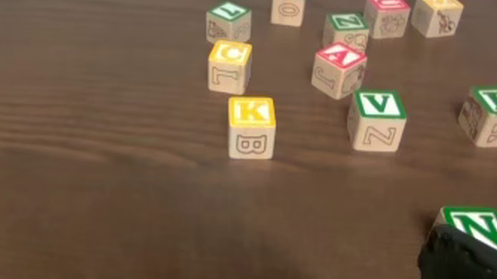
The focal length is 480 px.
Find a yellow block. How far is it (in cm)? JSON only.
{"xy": [251, 113], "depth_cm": 32.1}
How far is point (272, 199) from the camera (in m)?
0.300
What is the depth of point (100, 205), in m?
0.301
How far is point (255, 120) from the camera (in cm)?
31.5
